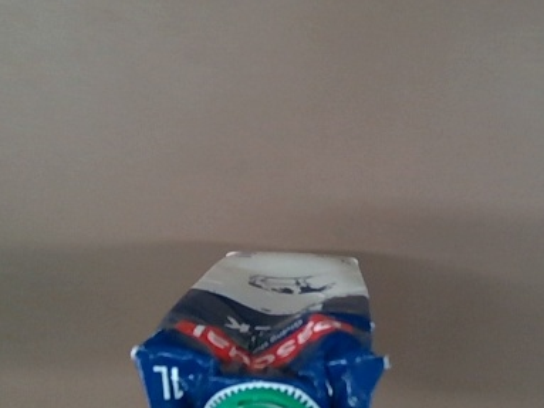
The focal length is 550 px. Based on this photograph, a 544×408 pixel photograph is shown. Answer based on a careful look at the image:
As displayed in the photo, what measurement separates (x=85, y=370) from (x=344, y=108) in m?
0.262

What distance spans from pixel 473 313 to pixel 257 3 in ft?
0.853

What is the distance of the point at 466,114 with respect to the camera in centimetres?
36.9

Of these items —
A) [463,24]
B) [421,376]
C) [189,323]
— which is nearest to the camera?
[189,323]

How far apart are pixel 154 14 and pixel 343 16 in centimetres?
12.1

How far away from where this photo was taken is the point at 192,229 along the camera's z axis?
38.5 centimetres

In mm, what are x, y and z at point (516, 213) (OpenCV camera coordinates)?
(173, 7, 377)

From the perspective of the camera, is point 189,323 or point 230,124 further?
point 230,124

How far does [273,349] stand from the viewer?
15.6cm

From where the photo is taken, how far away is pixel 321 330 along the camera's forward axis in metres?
0.160

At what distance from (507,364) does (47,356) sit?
339 millimetres

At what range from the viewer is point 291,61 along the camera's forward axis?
14.47 inches

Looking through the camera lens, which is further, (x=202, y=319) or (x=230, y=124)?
(x=230, y=124)

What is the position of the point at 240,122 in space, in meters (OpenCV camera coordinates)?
(-0.020, -0.053, 0.374)

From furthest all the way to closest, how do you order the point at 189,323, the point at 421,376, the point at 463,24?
the point at 421,376, the point at 463,24, the point at 189,323

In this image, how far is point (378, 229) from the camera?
1.250ft

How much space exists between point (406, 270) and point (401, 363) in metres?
0.071

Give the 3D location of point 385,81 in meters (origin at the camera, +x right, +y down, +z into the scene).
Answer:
(0.076, -0.080, 0.367)

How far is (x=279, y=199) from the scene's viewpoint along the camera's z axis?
0.380 metres

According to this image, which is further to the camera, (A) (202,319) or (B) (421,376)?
(B) (421,376)

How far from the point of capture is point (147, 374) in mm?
142

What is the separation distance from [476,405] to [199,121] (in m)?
0.291

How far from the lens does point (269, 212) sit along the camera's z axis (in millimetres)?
382
